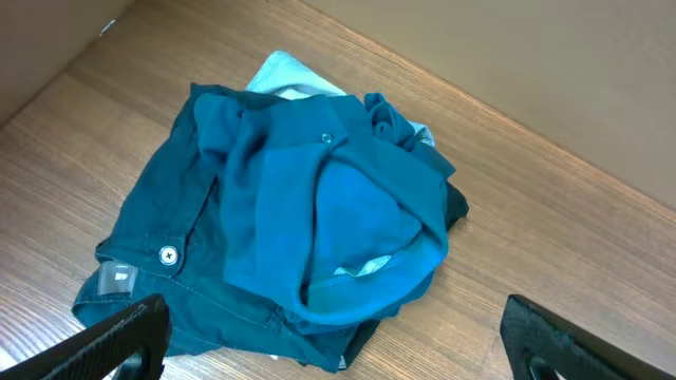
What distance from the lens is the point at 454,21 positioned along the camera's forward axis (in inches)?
16.17

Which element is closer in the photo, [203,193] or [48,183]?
[203,193]

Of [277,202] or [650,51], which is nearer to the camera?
[277,202]

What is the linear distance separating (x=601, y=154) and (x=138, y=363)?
1.857ft

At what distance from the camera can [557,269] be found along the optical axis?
43.1 centimetres

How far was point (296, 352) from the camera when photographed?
0.295m

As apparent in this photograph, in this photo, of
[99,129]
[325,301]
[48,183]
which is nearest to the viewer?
[325,301]

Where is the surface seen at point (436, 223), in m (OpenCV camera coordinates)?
(0.088, 0.029, 0.309)

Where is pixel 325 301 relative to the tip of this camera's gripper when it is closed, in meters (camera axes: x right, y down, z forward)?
(-0.009, 0.056, 0.183)

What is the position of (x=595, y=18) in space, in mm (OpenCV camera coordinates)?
(247, -166, 327)

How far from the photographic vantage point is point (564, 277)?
42.9 centimetres

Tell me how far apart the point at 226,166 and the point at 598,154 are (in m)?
0.486

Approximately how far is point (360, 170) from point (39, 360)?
0.820 ft

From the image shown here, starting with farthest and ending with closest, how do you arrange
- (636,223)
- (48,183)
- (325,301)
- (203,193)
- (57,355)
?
(636,223)
(48,183)
(203,193)
(325,301)
(57,355)

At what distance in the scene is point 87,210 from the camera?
0.390 m

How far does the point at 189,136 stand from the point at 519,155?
1.383 feet

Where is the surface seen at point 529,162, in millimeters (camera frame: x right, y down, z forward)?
(266, -40, 474)

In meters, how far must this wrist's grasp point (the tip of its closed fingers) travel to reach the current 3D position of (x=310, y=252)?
0.186

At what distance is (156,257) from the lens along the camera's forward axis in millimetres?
311

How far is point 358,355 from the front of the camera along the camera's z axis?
0.377 meters

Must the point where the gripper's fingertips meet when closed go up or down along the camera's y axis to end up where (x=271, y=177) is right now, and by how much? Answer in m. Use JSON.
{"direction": "up", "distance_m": 0.044}

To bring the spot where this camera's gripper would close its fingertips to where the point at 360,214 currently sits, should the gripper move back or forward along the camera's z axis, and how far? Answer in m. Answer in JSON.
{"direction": "forward", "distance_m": 0.198}

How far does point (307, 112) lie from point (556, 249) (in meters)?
0.366

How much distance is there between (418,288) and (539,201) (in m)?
0.240

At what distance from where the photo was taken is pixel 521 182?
464mm

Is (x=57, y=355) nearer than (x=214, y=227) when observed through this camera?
Yes

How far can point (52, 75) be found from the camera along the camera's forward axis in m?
0.432
